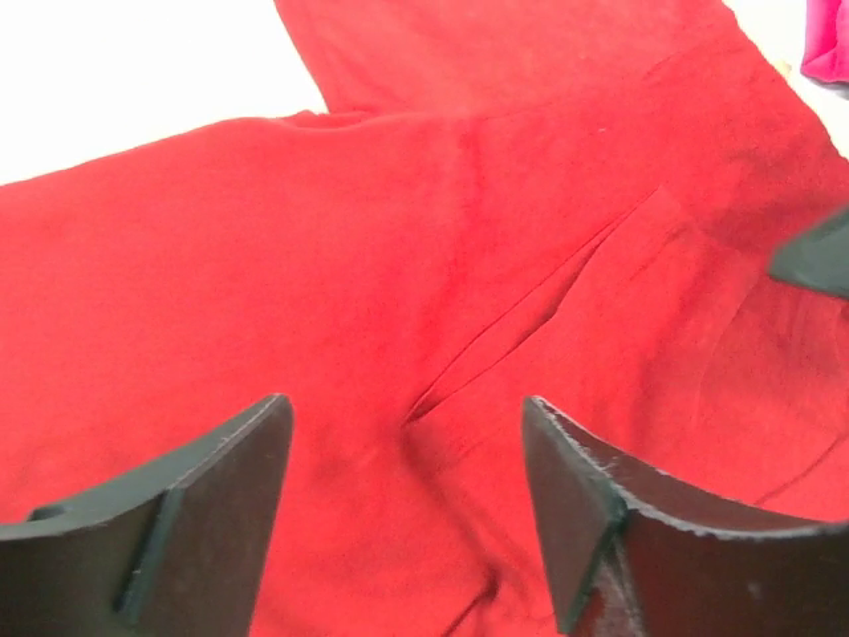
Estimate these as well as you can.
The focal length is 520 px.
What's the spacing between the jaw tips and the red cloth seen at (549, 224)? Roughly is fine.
Approximately 148 mm
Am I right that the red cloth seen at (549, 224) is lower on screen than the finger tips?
No
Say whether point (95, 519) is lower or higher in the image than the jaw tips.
Lower
